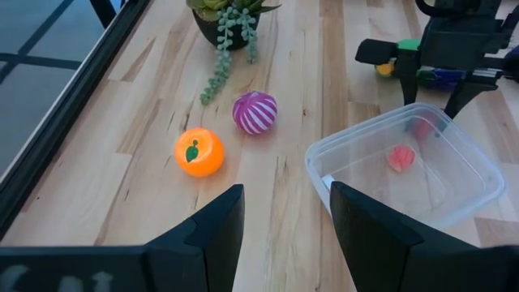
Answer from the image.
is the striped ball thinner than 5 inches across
yes
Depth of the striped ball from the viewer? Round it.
12 inches
